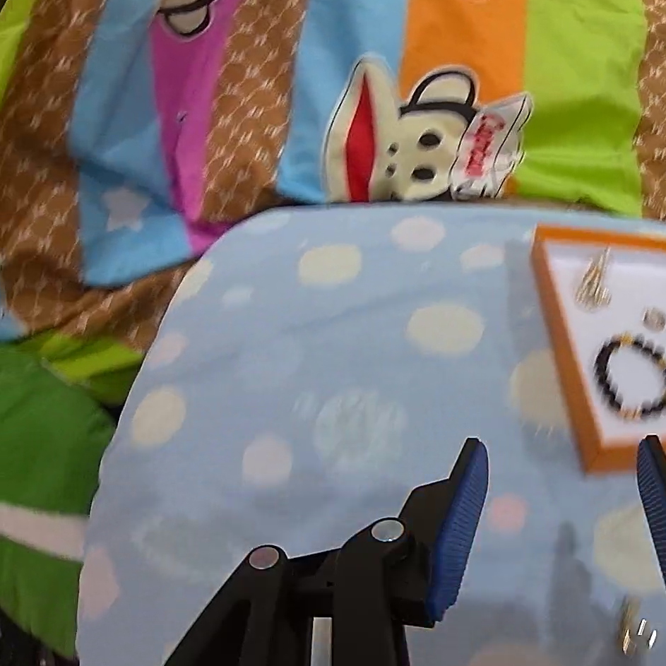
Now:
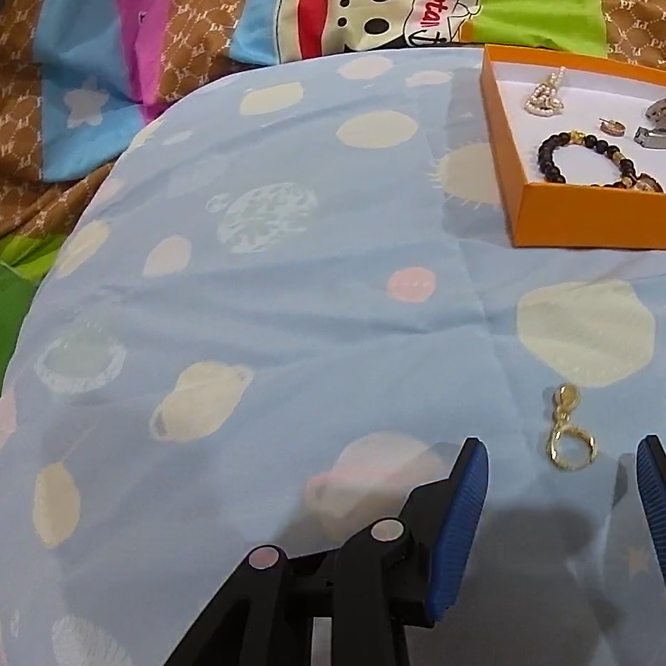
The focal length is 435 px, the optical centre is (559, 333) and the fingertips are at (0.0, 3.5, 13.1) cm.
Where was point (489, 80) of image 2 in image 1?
[543, 270]
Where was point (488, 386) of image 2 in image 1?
[574, 598]
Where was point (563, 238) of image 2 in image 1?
[623, 463]
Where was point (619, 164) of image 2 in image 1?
[664, 372]
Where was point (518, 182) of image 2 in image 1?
[585, 409]
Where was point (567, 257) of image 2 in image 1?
[626, 480]
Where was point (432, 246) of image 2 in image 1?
[519, 473]
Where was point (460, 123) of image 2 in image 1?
[522, 324]
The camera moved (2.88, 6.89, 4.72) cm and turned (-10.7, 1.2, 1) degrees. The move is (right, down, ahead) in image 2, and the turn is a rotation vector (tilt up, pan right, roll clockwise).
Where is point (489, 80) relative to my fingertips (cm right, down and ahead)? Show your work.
In image 1: (543, 270)
Lens distortion: too large to triangulate
Estimated depth: about 24.6 cm
Right of the camera: about -4.6 cm
Down from the camera: about -16.5 cm
Offset = (right, down, depth) - fingertips = (-4.6, -16.5, 24.6) - (0.0, 3.5, 13.1) = (-4.6, -20.0, 11.5) cm
Is that point where the fingertips would close? no
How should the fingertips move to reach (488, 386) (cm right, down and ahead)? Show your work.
In image 1: (574, 598)
Lens distortion: too large to triangulate
Estimated depth: about 14.1 cm
Right of the camera = (x - centre x) * depth / focal length = (488 - 559) * 14.1 / 435 = -2.3 cm
Down from the camera = (y - centre y) * depth / focal length = (386 - 333) * 14.1 / 435 = 1.7 cm
Offset = (right, down, depth) - fingertips = (-2.3, 1.7, 14.1) - (0.0, 3.5, 13.1) = (-2.3, -1.8, 1.0) cm
Is that point where the fingertips would close? maybe
